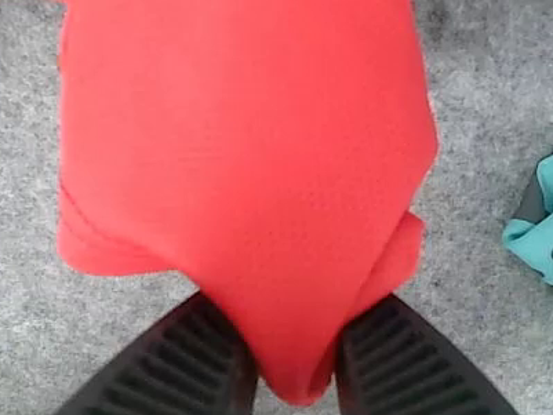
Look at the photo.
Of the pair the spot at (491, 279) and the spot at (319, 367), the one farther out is the spot at (491, 279).
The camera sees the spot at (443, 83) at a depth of 8.5 inches.
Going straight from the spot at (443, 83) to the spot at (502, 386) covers 5.4 inches.
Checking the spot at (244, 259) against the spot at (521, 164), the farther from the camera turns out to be the spot at (521, 164).
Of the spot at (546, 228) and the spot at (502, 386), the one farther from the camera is the spot at (502, 386).
